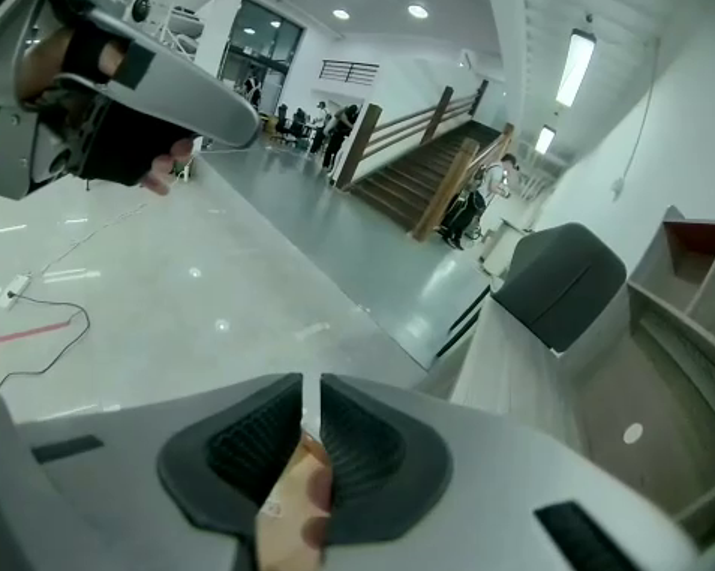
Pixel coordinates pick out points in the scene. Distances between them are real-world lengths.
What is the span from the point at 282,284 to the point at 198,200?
131.4 centimetres

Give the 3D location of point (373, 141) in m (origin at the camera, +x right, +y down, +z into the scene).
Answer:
(0.305, -2.045, 2.907)

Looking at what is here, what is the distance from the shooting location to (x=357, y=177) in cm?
316.5

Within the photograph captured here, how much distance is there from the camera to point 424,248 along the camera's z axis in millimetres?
2585

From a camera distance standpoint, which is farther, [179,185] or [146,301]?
[179,185]

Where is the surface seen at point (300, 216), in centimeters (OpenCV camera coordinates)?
(-44.5, -55.3, 170.4)

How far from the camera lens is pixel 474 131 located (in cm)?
422.6

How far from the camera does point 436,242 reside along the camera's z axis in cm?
312.0

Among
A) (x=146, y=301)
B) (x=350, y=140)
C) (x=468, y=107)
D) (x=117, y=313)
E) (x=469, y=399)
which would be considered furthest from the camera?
(x=468, y=107)

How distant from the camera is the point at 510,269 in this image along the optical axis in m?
0.814

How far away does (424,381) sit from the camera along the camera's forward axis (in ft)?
2.896

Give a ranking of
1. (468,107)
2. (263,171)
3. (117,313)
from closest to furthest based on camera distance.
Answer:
(117,313) → (263,171) → (468,107)

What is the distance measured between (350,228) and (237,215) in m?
0.983

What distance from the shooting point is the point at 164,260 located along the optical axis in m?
1.033

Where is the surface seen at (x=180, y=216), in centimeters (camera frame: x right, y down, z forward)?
(-139.3, -54.2, 139.6)

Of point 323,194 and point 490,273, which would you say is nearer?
point 323,194

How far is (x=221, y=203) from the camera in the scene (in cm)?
173.1

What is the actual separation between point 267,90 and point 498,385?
7763mm

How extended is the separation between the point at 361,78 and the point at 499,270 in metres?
5.180

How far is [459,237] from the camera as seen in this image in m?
3.748

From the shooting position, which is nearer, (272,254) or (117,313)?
(117,313)

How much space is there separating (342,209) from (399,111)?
2040 millimetres

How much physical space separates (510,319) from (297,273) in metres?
1.080
